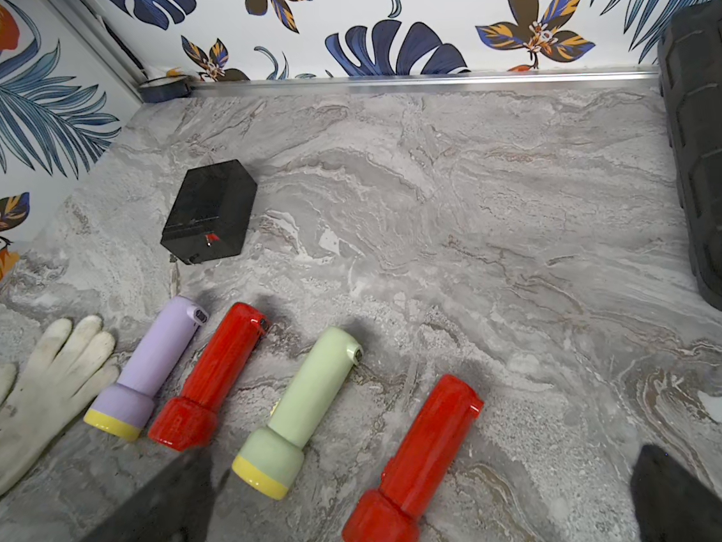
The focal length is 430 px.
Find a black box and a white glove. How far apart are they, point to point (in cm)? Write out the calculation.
Black box: at (212, 208), depth ≈ 46.6 cm
White glove: at (20, 420), depth ≈ 42.7 cm
Gap across the image ≈ 26.3 cm
Depth gap = 46.6 - 42.7 = 3.9 cm
Distance = sqrt(gap across the image^2 + depth gap^2) = sqrt(26.3^2 + 3.9^2) = 26.6 cm
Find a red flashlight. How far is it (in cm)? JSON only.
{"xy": [382, 527], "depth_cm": 27.0}
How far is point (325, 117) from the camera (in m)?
0.584
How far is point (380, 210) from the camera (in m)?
0.468
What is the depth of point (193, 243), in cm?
46.3
